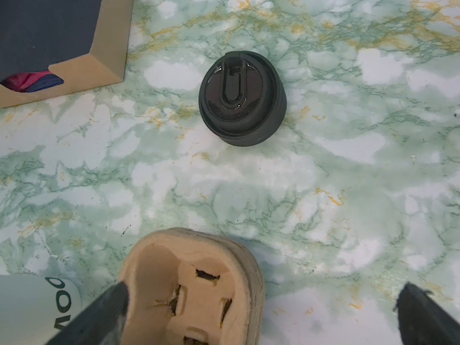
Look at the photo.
Turning the photo 90 degrees so its left edge becomes the bottom, would the brown cup carrier be below or above the gripper? -> below
Cropping away the lower part of the picture bit by bit, which of the brown cup carrier or the black plastic lid is the last to remain? -> the black plastic lid
Suppose the picture were reflected as in a mirror. Where would the gripper sit relative to the brown cup carrier, left or right? -> left
Viewing this photo on a small screen that starts at the top and scrolls down, which of the brown cup carrier or the black plastic lid comes into view last? -> the brown cup carrier
